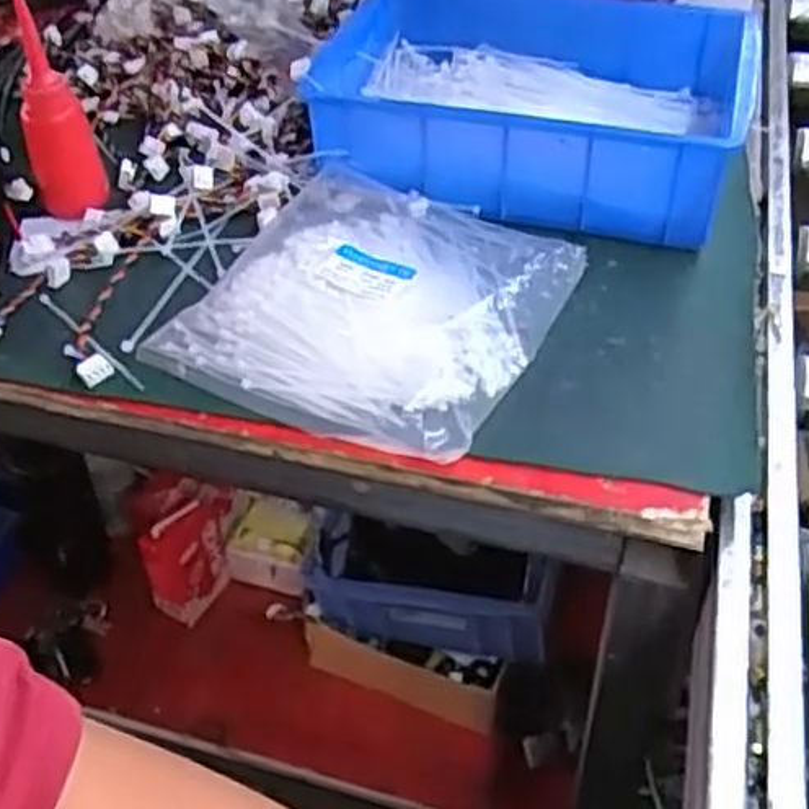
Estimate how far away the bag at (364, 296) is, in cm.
60.7
